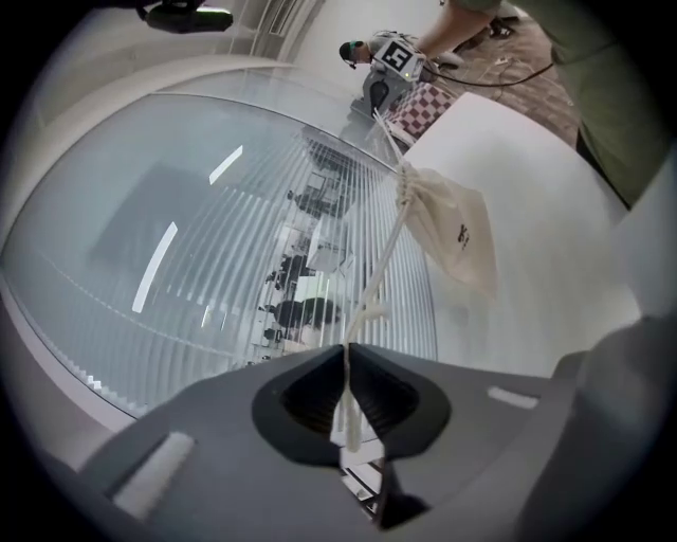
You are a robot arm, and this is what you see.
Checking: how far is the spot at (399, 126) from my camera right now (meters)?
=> 1.163
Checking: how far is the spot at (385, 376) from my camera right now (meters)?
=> 0.071
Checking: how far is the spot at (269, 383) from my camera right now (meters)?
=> 0.056
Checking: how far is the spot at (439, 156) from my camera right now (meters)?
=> 0.568
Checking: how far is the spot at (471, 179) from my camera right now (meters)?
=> 0.411
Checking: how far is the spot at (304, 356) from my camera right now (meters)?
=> 0.079
